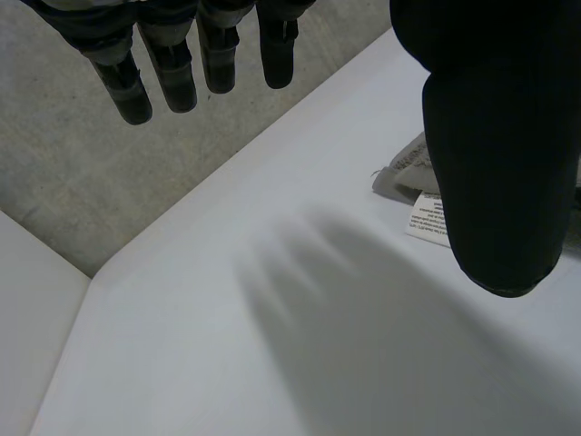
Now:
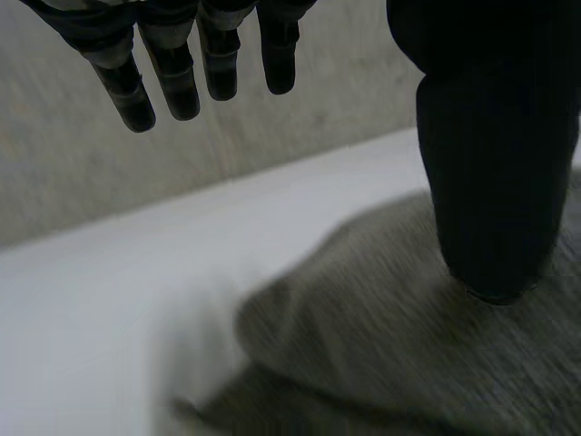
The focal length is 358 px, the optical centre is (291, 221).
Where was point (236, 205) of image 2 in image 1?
[367, 74]
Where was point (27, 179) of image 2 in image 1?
[158, 131]
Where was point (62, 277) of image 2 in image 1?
[244, 191]
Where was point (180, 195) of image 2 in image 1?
[292, 98]
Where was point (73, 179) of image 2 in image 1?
[194, 117]
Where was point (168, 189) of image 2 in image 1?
[279, 96]
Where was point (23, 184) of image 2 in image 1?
[156, 137]
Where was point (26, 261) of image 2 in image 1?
[193, 200]
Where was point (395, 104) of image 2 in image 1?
out of view
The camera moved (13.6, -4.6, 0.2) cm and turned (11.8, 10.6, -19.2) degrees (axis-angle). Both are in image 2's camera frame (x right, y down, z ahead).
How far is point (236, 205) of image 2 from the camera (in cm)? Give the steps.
Match in image 1: (367, 74)
Lens distortion: small
With the camera's turn undone = (367, 74) rotated by (-11.8, -10.6, 19.2) degrees = (327, 176)
Shift in x = 327 − 236 = 91 px
Pixels from centre = 327 − 291 = 36 px
Depth = (focal length × move right − pixels from centre × move ahead) ÷ shift = (358 × 13.6 − 36 × 0.2) ÷ 91 = (4868.8 − 7.2) ÷ 91 = 4861.6 ÷ 91 = 53.4 cm
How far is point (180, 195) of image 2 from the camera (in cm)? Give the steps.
Match in image 1: (292, 98)
Lens distortion: small
With the camera's turn undone = (292, 98) rotated by (-11.8, -10.6, 19.2) degrees = (255, 170)
Shift in x = 255 − 180 = 75 px
Pixels from centre = 255 − 291 = -36 px
Depth = (focal length × move right − pixels from centre × move ahead) ÷ shift = (358 × 13.6 − (-36) × 0.2) ÷ 75 = (4868.8 − (-7.2)) ÷ 75 = 4876 ÷ 75 = 65.0 cm
